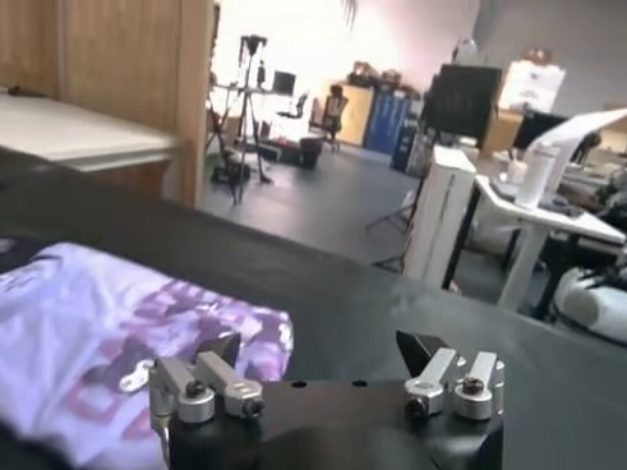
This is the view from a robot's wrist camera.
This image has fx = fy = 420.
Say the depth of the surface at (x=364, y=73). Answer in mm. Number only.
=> 5785
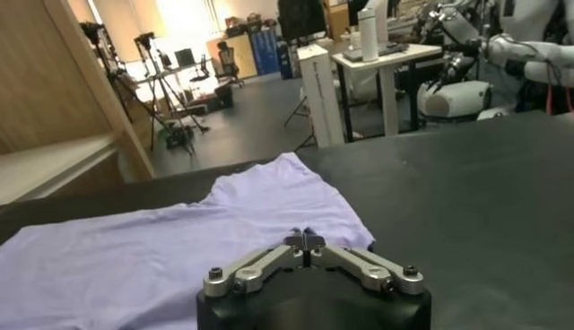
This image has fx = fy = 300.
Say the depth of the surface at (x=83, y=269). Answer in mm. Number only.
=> 368
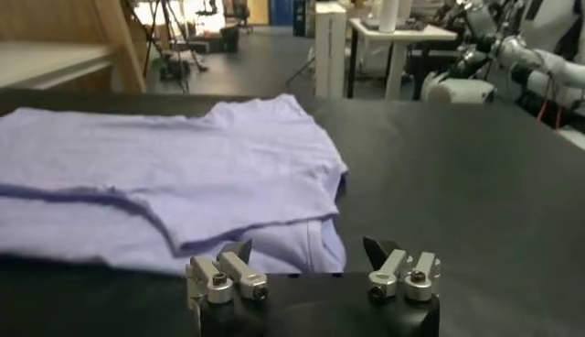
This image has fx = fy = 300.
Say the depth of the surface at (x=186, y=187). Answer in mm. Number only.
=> 327
